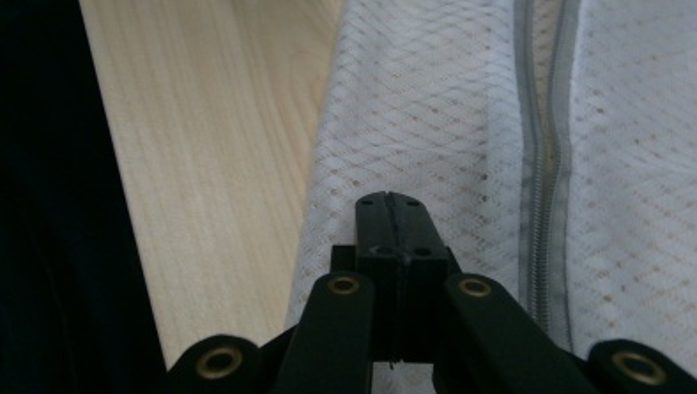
**Question:** Which one is less deep in the scene, the spot at (413, 53) or the spot at (275, 283)?
**Answer:** The spot at (275, 283).

**Question:** Tell me the distance from the viewpoint to the zipper. Answer in millimeters.
**Answer:** 117 millimetres.

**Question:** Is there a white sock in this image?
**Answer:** No.

